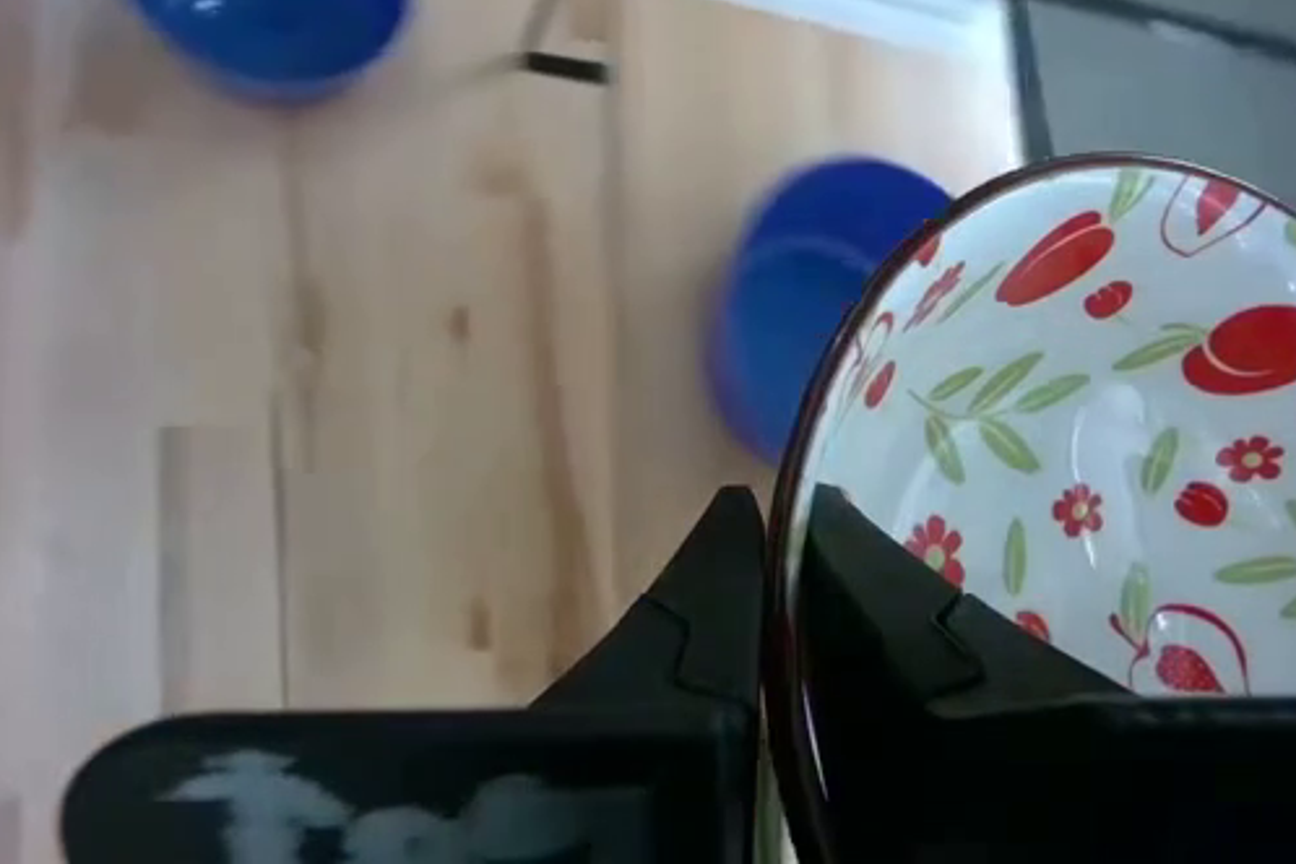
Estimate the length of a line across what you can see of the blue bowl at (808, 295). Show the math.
Physical size ≈ 10.3 cm
Edges: (720, 408), (879, 163)
Apparent size = sqrt((879 - 720)^2 + (408 - 163)^2) = 292 px
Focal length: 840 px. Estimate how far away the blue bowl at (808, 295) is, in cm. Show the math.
Distance from the camera = focal length * physical size / apparent size = 840 * 10.3 / 292 = 29.6 cm
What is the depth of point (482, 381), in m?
0.416
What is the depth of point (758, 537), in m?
0.089
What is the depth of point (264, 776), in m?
0.033
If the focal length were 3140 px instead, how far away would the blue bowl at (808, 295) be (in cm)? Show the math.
Distance from the camera = focal length * physical size / apparent size = 3140 * 10.3 / 292 = 110.8 cm
